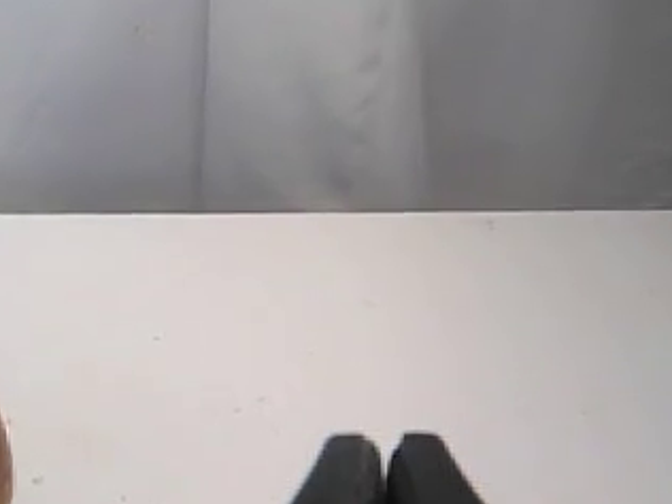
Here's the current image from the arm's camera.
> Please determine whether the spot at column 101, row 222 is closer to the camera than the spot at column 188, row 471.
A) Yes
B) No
B
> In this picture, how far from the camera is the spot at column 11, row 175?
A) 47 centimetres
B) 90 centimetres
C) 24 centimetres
B
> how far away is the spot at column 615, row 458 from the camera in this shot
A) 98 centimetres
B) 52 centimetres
B
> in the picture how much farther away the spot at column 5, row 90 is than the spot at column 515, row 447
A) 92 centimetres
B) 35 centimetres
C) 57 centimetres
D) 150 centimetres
B
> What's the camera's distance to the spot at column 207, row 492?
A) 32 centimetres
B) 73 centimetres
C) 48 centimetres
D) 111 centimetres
C
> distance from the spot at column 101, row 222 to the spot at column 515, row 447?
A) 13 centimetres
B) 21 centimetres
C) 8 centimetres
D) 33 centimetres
D
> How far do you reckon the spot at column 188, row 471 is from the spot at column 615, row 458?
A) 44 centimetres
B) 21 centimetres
B
